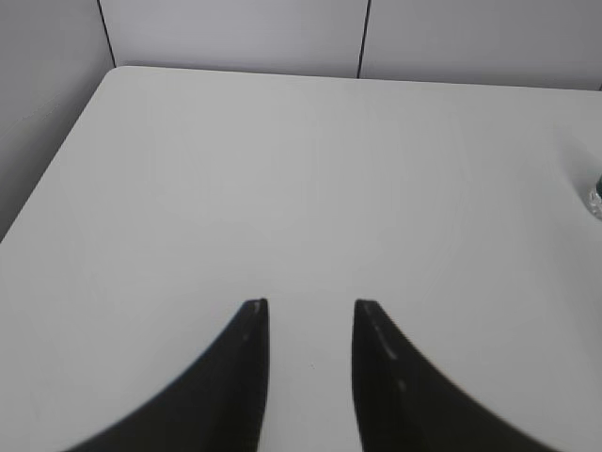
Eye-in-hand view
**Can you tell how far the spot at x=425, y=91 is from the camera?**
Around 68.1 cm.

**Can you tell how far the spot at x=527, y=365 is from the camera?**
Around 37.1 cm.

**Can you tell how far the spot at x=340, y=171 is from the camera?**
Around 53.0 cm.

